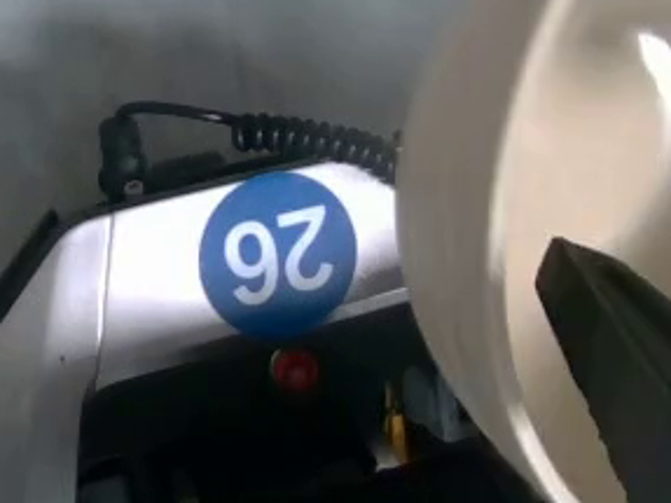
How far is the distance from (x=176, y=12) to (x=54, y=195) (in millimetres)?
186

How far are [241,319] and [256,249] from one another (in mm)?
42

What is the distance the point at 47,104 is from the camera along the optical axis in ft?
1.995

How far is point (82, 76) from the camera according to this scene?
2.028 feet

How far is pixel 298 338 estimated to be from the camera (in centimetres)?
46.5

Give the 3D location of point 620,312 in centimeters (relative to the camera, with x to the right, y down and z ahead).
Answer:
(4.5, 1.0, 13.1)

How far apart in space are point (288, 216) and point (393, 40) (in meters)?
0.349

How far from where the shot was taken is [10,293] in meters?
0.398

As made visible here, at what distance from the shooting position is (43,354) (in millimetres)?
403

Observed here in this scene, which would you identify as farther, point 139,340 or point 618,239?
point 139,340

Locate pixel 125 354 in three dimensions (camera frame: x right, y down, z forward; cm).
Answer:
(-12.1, 5.9, 42.1)

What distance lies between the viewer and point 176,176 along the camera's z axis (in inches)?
17.50

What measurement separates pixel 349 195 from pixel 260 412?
14.4 cm

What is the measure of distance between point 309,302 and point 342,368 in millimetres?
52

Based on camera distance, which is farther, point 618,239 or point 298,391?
point 298,391

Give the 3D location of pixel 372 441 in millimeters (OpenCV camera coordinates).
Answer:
(24, 128, 517)

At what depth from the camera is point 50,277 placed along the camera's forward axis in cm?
39.9

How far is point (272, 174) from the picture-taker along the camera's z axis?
44.5 centimetres

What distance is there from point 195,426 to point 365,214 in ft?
0.543

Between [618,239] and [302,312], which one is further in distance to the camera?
[302,312]

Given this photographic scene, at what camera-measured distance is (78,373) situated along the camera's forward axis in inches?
16.18
